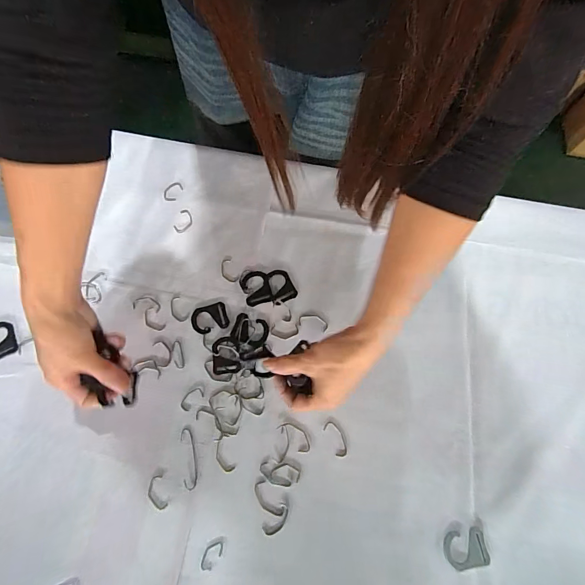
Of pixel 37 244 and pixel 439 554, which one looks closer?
pixel 37 244

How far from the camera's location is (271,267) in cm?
46.8

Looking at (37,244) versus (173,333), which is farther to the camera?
(173,333)

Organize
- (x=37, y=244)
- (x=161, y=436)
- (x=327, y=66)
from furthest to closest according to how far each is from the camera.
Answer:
(x=161, y=436) → (x=327, y=66) → (x=37, y=244)

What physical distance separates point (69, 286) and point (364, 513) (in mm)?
377

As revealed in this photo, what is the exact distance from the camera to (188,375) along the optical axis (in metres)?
0.43

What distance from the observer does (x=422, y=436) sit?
16.04 inches

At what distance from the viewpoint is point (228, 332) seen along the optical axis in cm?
44.0

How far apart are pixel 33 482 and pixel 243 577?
0.25m

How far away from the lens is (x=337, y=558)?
375 millimetres

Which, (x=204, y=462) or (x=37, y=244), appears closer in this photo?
(x=37, y=244)

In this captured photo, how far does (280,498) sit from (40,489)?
0.26m

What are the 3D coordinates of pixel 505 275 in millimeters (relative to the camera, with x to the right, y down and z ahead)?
(287, -24, 480)

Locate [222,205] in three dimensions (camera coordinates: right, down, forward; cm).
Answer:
(-9.8, -12.1, 49.3)

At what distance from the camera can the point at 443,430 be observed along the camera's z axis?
1.353ft

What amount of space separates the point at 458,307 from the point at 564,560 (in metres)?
0.28

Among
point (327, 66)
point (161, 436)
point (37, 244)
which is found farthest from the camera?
point (161, 436)

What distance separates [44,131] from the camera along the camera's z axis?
0.907 ft

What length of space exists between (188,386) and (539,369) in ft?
1.39

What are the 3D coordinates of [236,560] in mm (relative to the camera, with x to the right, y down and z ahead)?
(-57, 274, 373)

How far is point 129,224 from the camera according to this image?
481mm

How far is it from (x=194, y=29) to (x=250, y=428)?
43.9cm

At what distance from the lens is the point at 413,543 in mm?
379
